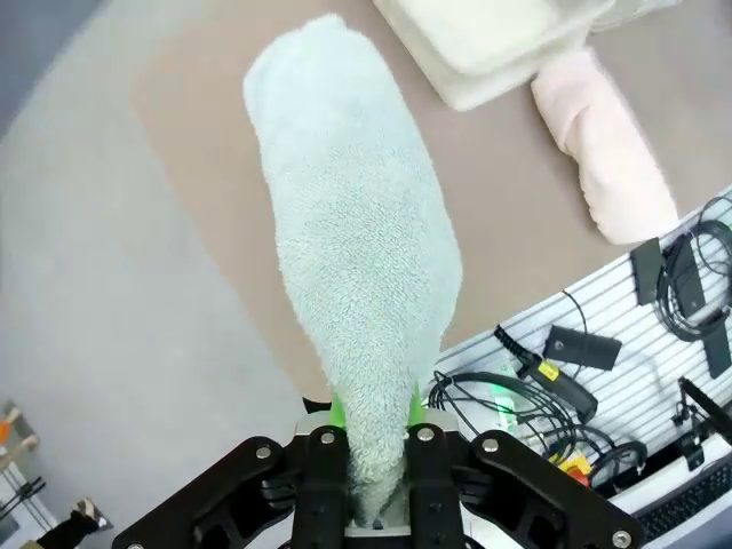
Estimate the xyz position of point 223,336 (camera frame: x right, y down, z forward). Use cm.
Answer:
(-59.0, 24.0, 164.9)

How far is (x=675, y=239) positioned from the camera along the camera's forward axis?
59.9 centimetres

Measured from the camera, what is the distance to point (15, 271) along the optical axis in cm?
177.0

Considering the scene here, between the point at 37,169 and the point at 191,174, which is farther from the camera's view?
the point at 37,169

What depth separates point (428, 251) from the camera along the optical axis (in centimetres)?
14.1

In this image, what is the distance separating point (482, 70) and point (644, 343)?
24.49 inches

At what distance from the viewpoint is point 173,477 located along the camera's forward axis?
1.932 metres

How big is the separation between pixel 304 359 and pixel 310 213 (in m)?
0.476

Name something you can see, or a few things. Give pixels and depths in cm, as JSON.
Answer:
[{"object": "sage-green towel", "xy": [355, 252], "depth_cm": 13.6}]

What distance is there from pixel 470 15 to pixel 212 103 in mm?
362

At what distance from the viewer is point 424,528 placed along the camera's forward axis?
3.02 inches

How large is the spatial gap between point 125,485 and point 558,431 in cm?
250.7

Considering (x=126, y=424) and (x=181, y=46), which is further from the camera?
(x=126, y=424)

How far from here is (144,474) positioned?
197.3cm

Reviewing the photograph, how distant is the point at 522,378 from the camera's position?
27.00 inches

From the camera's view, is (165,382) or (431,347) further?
(165,382)

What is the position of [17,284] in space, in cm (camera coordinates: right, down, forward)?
(-200.7, 2.8, 178.6)

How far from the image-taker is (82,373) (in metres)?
1.851
